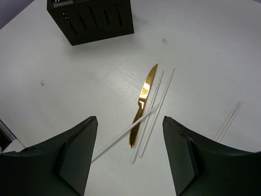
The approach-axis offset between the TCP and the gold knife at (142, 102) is 16.1 centimetres.
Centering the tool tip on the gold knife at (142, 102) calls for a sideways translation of 3.2 centimetres to the right.
